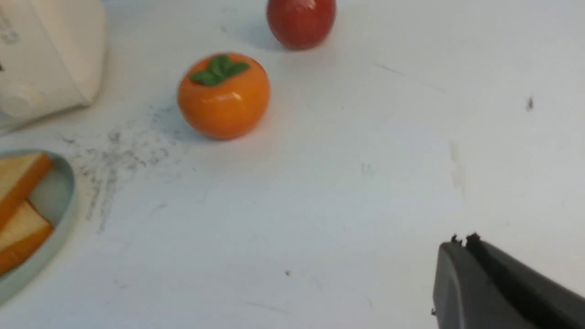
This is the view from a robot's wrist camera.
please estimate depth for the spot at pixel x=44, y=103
428 millimetres
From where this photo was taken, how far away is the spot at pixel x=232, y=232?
301 millimetres
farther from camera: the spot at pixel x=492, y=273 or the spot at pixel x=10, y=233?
The spot at pixel x=10, y=233
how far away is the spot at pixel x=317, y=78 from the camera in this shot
443 millimetres
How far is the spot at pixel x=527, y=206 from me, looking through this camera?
275 millimetres
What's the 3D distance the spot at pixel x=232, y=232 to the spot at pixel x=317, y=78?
213 millimetres
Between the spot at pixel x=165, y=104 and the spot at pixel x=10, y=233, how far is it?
200 millimetres
